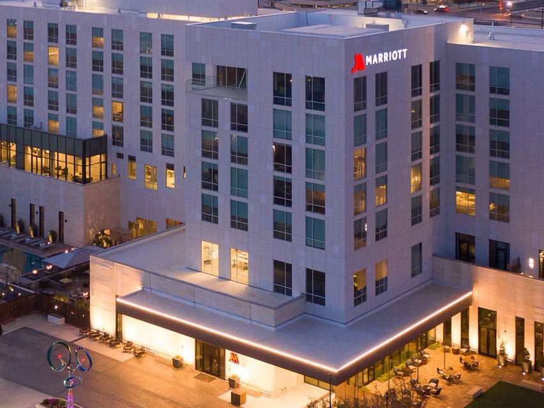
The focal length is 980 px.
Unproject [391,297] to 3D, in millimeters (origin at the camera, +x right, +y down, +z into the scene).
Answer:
(9753, 7646, 79812)

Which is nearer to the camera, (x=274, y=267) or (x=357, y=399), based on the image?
(x=357, y=399)

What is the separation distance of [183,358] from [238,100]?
21.3 m

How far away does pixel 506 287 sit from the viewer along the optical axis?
3130 inches

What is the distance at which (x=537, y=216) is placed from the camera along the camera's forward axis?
79.3m

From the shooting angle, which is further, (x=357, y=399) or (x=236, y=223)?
(x=236, y=223)

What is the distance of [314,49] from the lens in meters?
71.9

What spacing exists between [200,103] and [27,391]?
26214 millimetres

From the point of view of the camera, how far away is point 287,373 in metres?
74.3

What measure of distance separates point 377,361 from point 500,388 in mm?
10827

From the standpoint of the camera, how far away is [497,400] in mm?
73125

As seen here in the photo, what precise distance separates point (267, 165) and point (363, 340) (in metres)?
15.4

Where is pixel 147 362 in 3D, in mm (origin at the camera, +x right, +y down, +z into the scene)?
(-10078, 12901, 79500)

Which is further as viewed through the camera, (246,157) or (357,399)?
(246,157)

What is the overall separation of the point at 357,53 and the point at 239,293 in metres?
21.2

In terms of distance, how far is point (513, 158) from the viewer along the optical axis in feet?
262

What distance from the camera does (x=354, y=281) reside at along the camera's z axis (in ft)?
246

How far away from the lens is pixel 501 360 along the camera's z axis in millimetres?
79062

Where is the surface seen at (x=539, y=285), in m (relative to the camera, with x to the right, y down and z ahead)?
(21.17, 6.41, 77.44)

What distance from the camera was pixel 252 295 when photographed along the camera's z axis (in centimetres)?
7750

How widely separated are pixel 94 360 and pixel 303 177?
2298cm
